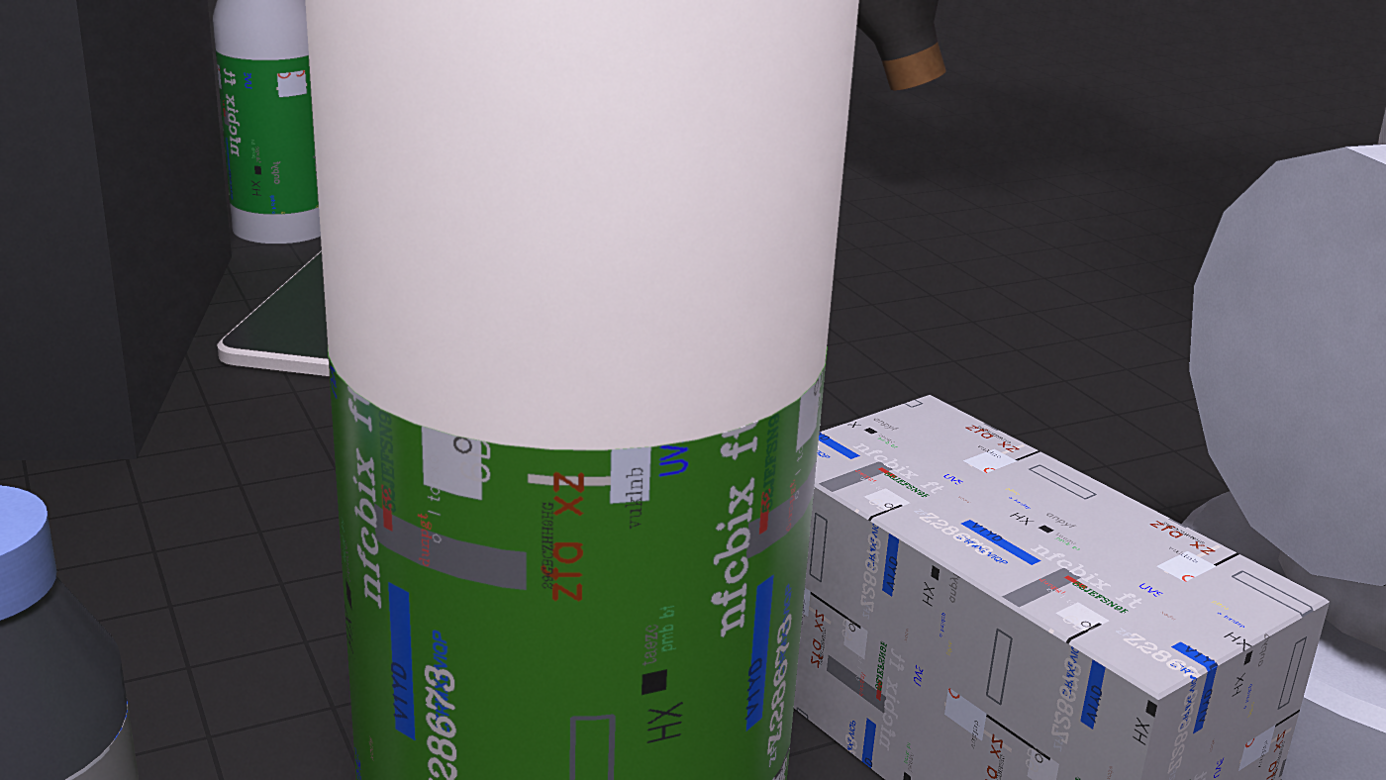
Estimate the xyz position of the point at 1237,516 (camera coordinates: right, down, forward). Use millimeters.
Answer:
(168, 39, 462)

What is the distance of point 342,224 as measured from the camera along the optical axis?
0.761 feet

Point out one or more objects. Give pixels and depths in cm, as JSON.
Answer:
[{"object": "box", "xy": [1033, 619], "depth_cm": 34.0}]

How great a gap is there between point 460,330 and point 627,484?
35mm

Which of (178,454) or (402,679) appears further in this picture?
(178,454)

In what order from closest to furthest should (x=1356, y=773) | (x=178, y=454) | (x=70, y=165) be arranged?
(x=1356, y=773)
(x=70, y=165)
(x=178, y=454)

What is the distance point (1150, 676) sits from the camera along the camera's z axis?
1.055 ft

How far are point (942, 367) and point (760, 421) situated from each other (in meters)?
0.41

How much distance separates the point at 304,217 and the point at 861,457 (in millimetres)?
415

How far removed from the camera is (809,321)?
244 millimetres

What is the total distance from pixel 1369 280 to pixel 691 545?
0.682 ft

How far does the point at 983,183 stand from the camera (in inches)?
34.24

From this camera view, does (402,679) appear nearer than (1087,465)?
Yes

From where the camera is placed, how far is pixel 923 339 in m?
0.66

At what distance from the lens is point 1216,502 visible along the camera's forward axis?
0.47 m

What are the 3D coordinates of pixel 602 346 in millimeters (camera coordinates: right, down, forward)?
(-13, -6, 222)

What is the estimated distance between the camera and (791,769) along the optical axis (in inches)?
15.74

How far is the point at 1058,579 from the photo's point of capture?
0.35m
